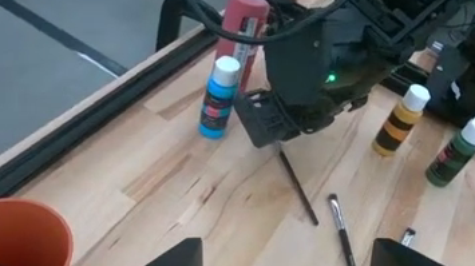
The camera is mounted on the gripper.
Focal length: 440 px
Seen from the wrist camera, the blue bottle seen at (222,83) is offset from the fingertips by 4.8 cm to the left.
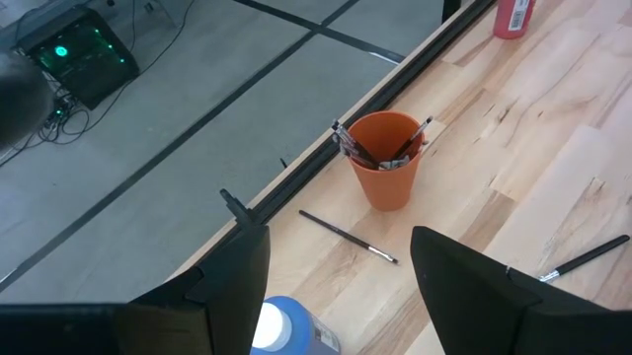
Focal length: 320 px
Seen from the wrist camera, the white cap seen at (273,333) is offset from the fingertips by 3.8 cm to the left.
